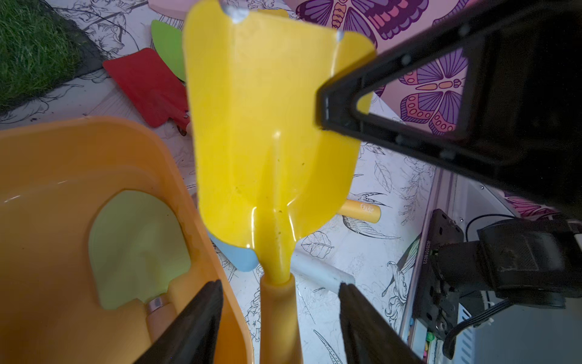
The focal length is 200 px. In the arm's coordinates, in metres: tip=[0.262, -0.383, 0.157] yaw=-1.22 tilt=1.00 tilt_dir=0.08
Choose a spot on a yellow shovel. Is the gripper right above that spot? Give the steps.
Yellow shovel: pixel (270, 126)
Spot straight below the gripper: (229, 292)
Offset right in the image: about -0.018 m (measured in the arm's xy plane; from this camera angle, the point appears right of the landing spot)
Offset up in the image: about 0.064 m
Image right, in the arm's axes = (cos(yaw), sin(yaw)) = (cos(-1.22), sin(-1.22)) = (0.344, -0.939)
Image up, in the arm's axes = (-sin(yaw), cos(yaw)) = (0.939, 0.344)
Move = offset right * image right + offset up * image up = -0.018 * (0.344, -0.939) + 0.064 * (0.939, 0.344) = (0.054, 0.039) m
New position = tip + move = (0.262, -0.383) + (0.054, 0.039) = (0.316, -0.344) m
Distance to move = sqrt(0.054^2 + 0.039^2) = 0.067 m
Lined up (within 0.02 m)? 0.067 >= 0.02, so no
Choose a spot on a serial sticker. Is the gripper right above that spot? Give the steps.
Serial sticker: pixel (426, 252)
Spot straight below the gripper: (229, 292)
Offset right in the image: about 0.315 m
Offset up in the image: about 0.053 m
Image right, in the arm's axes = (cos(yaw), sin(yaw)) = (cos(-1.22), sin(-1.22)) = (0.344, -0.939)
Image up, in the arm's axes = (-sin(yaw), cos(yaw)) = (0.939, 0.344)
Move = offset right * image right + offset up * image up = 0.315 * (0.344, -0.939) + 0.053 * (0.939, 0.344) = (0.158, -0.278) m
New position = tip + move = (0.262, -0.383) + (0.158, -0.278) = (0.420, -0.661) m
Distance to move = sqrt(0.158^2 + (-0.278)^2) = 0.320 m
Lined up (within 0.02 m)? 0.320 >= 0.02, so no
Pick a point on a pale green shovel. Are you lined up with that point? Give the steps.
Pale green shovel: pixel (135, 246)
Spot straight below the gripper: (229, 292)
Offset right in the image: about -0.091 m
Offset up in the image: about 0.036 m
Image right, in the arm's axes = (cos(yaw), sin(yaw)) = (cos(-1.22), sin(-1.22)) = (0.344, -0.939)
Image up, in the arm's axes = (-sin(yaw), cos(yaw)) = (0.939, 0.344)
Move = offset right * image right + offset up * image up = -0.091 * (0.344, -0.939) + 0.036 * (0.939, 0.344) = (0.002, 0.098) m
New position = tip + move = (0.262, -0.383) + (0.002, 0.098) = (0.264, -0.285) m
Distance to move = sqrt(0.002^2 + 0.098^2) = 0.098 m
Lined up (within 0.02 m)? 0.098 >= 0.02, so no
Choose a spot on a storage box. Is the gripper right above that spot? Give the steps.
Storage box: pixel (62, 150)
Spot straight below the gripper: (229, 292)
Offset right in the image: about -0.155 m
Offset up in the image: about 0.098 m
Image right, in the arm's axes = (cos(yaw), sin(yaw)) = (cos(-1.22), sin(-1.22)) = (0.344, -0.939)
Image up, in the arm's axes = (-sin(yaw), cos(yaw)) = (0.939, 0.344)
Move = offset right * image right + offset up * image up = -0.155 * (0.344, -0.939) + 0.098 * (0.939, 0.344) = (0.039, 0.179) m
New position = tip + move = (0.262, -0.383) + (0.039, 0.179) = (0.301, -0.204) m
Distance to move = sqrt(0.039^2 + 0.179^2) = 0.183 m
Lined up (within 0.02 m)? 0.183 >= 0.02, so no
